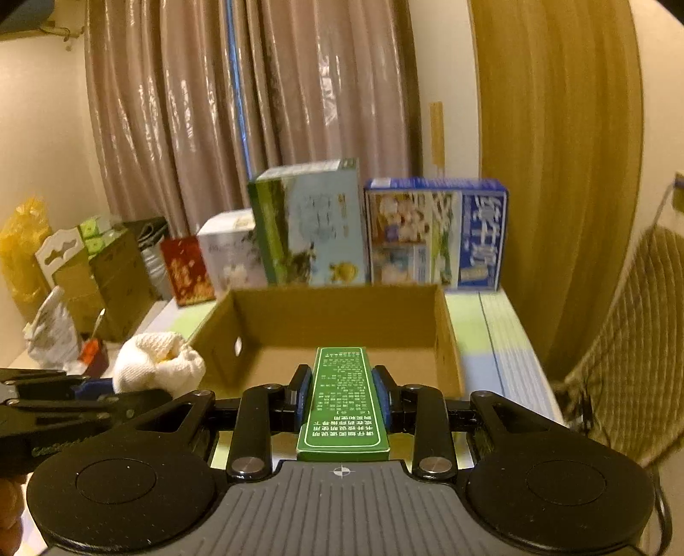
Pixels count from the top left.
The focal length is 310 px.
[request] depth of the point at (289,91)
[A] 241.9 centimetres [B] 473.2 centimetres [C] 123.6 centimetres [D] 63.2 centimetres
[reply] C
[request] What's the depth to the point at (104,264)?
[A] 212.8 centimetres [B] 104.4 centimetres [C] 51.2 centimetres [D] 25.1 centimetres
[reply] B
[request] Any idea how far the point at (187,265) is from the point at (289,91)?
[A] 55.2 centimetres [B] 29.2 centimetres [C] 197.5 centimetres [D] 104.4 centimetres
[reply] D
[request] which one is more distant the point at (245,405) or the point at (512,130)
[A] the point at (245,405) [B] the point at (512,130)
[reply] B
